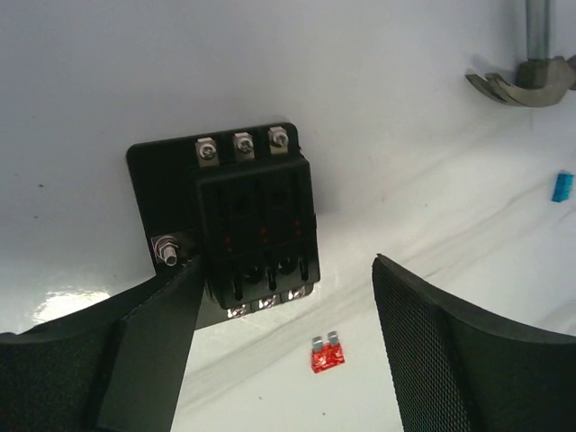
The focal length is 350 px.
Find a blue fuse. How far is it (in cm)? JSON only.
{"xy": [564, 179], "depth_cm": 22.9}
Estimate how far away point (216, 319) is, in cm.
16.4
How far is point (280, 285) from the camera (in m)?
0.15
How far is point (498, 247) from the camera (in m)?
0.23
